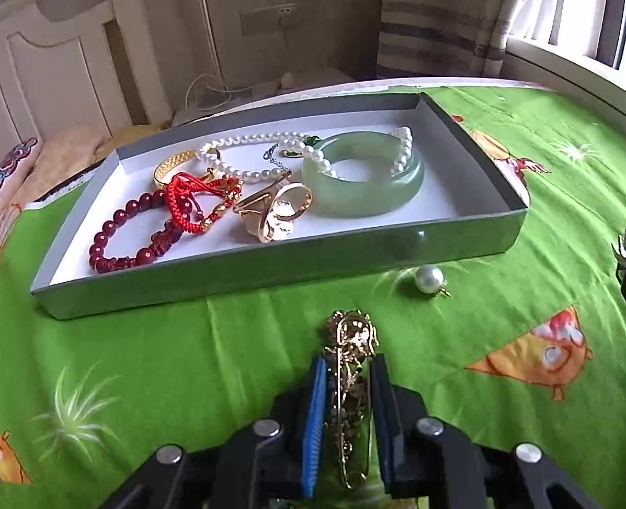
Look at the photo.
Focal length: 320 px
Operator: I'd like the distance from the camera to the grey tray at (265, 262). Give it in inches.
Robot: approximately 5.7 in
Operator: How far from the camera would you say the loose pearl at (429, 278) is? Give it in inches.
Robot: approximately 5.6 in
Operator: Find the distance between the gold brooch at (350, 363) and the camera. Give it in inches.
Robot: approximately 4.8 in
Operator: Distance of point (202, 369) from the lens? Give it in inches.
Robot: approximately 5.3 in
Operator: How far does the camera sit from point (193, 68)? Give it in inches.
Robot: approximately 31.7 in
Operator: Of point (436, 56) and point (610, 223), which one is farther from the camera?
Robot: point (436, 56)
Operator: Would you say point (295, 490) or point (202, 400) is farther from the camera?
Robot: point (202, 400)
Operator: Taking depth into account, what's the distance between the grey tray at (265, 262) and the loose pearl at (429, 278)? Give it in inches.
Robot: approximately 3.0 in
